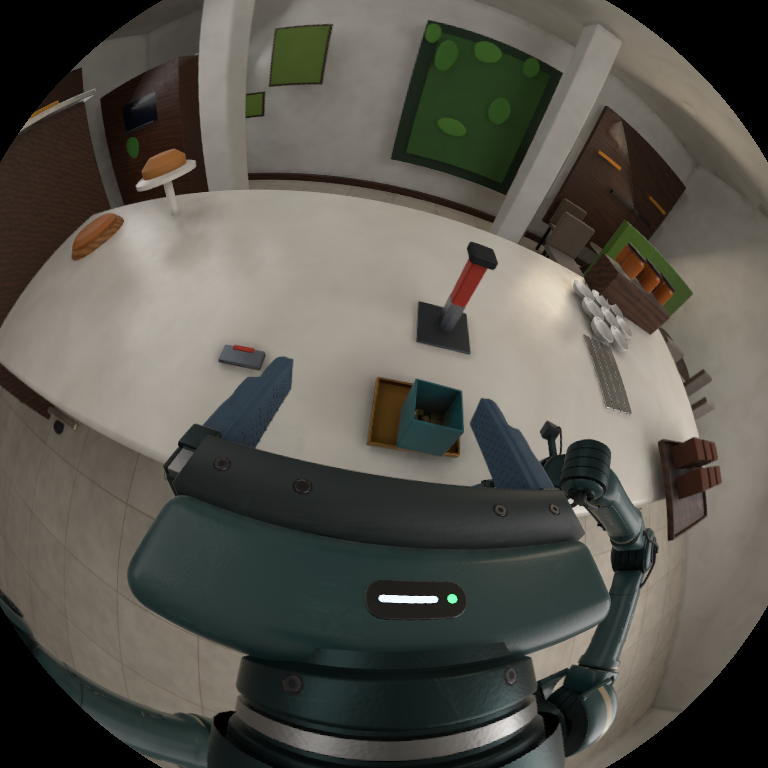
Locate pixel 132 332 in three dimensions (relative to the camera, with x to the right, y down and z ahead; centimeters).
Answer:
(-67.4, -13.8, 48.1)

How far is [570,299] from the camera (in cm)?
91.9

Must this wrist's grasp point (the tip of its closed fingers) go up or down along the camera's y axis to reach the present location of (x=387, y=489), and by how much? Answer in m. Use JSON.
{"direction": "down", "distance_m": 0.020}

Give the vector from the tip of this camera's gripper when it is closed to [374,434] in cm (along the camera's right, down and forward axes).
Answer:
(-1.9, 8.8, 33.7)

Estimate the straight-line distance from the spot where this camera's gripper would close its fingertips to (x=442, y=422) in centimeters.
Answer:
37.4

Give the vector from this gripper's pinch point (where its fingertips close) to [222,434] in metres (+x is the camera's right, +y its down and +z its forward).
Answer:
(-0.056, 0.012, -0.075)

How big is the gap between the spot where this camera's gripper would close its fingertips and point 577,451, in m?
0.25

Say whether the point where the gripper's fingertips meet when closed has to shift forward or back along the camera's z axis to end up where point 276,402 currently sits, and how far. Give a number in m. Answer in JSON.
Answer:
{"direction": "back", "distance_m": 0.028}

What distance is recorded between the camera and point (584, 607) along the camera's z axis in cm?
3.3

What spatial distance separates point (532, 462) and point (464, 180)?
412.2 centimetres

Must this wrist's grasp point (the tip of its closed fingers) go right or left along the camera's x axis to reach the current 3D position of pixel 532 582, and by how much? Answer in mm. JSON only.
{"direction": "right", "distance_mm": 31}

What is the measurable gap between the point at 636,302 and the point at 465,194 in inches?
123.05

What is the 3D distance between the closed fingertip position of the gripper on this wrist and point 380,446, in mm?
341

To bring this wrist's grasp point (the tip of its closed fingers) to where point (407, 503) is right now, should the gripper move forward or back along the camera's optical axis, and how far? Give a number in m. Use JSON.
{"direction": "back", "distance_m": 0.094}

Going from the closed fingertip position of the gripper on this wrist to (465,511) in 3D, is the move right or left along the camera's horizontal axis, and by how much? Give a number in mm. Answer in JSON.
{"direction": "right", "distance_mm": 18}

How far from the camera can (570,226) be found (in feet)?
6.36

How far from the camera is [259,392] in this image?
0.349ft

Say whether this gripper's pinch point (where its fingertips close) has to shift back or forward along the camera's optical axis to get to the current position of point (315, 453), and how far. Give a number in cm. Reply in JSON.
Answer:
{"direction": "forward", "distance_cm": 30.3}

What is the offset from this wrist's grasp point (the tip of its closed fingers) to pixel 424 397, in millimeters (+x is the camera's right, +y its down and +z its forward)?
(72, 19, 332)

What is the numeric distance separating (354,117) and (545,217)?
3001 mm
